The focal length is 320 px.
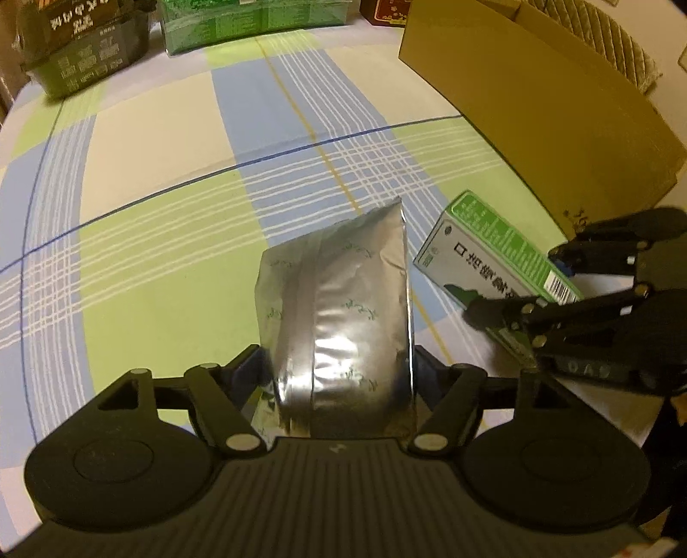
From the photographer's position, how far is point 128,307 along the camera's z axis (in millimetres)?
176

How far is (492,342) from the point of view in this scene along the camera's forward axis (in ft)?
0.62

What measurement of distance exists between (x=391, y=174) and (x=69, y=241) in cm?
26.8

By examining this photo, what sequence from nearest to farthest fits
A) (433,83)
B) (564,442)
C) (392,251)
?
(564,442) < (392,251) < (433,83)

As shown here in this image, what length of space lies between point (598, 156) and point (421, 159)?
0.16 m

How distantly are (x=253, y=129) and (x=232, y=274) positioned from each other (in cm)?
14.0

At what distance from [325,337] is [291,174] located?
15.3 cm

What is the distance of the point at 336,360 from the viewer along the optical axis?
12.2cm

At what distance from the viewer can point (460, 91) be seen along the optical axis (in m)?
0.29

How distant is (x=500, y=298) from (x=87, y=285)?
270mm

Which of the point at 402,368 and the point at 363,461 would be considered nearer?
the point at 363,461

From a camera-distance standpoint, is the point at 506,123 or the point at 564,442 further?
the point at 506,123

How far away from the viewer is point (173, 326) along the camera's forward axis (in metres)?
0.17

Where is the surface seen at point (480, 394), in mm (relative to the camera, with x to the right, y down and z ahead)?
(42, 35, 83)

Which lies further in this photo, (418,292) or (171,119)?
(171,119)

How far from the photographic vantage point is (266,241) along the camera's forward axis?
0.683 ft

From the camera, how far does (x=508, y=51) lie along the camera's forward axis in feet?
0.68

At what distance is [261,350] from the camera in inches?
5.29

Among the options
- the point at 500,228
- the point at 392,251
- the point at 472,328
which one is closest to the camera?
the point at 392,251

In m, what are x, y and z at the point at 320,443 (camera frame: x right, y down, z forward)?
(-0.004, 0.036, 0.062)

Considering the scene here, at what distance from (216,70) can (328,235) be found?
0.30m

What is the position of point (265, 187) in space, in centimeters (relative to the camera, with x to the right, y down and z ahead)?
(-5.4, -6.4, 22.8)

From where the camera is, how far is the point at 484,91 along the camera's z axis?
258 millimetres
